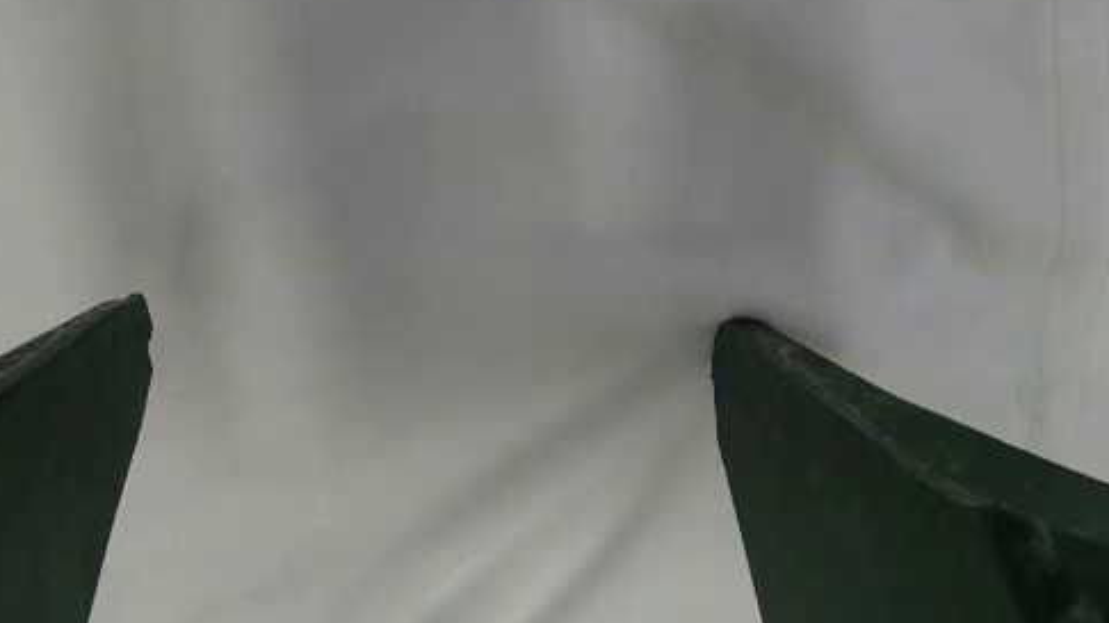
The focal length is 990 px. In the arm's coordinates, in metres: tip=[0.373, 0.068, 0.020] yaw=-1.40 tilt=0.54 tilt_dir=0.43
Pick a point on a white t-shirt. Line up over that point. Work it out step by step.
White t-shirt: at (484, 26)
Where the gripper would land: (435, 312)
Offset right in the image ≈ 0.007 m
Offset up in the image ≈ 0.046 m
Image right, in the arm's axes = (cos(yaw), sin(yaw)) = (cos(-1.40), sin(-1.40)) = (0.170, -0.985)
Image up, in the arm's axes = (-sin(yaw), cos(yaw)) = (0.985, 0.170)
Move = offset right · image right + offset up · image up = 0.007 · (0.170, -0.985) + 0.046 · (0.985, 0.170) = (0.046, 0.001) m
Target = tip + move = (0.373, 0.068) + (0.046, 0.001) = (0.419, 0.069) m
Distance to move = √(0.046² + 0.001²) = 0.046 m
Lined up already (within 0.02 m)? 0.046 ≥ 0.02, so no
